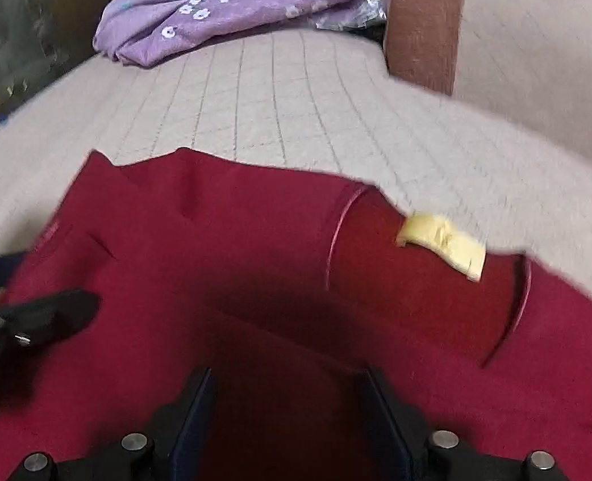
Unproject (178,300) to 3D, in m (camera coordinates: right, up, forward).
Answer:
(-0.050, -0.024, 0.140)

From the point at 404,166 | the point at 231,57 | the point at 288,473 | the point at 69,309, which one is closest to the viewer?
the point at 288,473

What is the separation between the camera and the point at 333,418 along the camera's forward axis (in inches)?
4.21

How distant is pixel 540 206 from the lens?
0.195 m

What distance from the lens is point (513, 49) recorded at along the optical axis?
262 mm

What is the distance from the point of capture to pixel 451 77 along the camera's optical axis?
31.9cm

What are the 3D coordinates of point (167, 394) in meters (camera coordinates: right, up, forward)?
(-0.047, -0.056, 0.113)

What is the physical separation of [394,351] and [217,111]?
0.815 ft

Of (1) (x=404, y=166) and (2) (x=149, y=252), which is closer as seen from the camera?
(2) (x=149, y=252)

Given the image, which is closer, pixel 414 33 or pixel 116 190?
pixel 116 190

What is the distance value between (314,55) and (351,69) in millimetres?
46

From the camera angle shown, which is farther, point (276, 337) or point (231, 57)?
point (231, 57)

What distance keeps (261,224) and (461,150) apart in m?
0.167

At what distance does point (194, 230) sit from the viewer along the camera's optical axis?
0.166 metres

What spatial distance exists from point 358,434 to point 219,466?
0.159ft

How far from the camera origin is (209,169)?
7.82 inches

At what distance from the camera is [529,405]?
0.108 metres

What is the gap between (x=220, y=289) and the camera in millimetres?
146

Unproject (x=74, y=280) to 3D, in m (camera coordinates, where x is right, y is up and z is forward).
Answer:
(-0.101, -0.015, 0.136)

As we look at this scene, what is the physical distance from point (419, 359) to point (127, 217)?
150mm

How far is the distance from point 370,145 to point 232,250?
0.135 meters

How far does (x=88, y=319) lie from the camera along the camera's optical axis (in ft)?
0.423

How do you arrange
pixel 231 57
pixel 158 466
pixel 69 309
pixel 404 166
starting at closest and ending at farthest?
1. pixel 158 466
2. pixel 69 309
3. pixel 404 166
4. pixel 231 57
